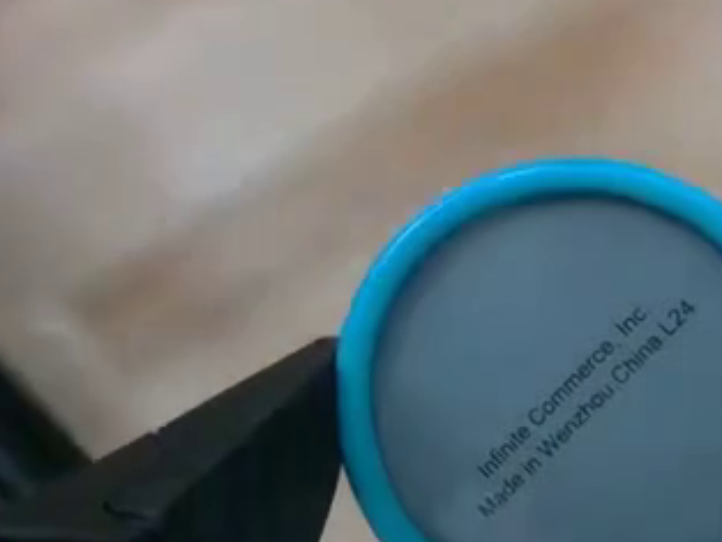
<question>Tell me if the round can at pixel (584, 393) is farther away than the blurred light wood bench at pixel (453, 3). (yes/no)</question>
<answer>no</answer>
